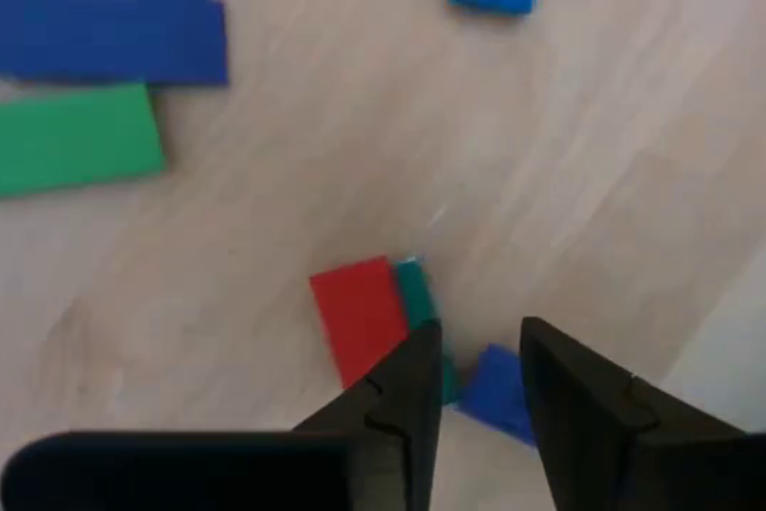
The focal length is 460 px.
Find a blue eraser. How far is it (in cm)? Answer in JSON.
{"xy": [494, 403], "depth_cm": 12.2}
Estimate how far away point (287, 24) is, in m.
0.110
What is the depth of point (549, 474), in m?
0.086
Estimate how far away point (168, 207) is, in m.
0.111
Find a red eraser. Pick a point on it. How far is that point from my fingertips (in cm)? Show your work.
Where the fingertips would meet: at (478, 336), depth ≈ 10.9 cm
Red eraser: at (355, 290), depth ≈ 11.4 cm
Ahead = object depth − fingertip depth = 11.4 − 10.9 = 0.5 cm
Right of the fingertips ≈ -3.0 cm
Down from the fingertips ≈ -1.0 cm
Total distance = √(ahead² + right² + down²) = √(0.5² + (-3.0)² + (-1.0)²) = 3.2 cm
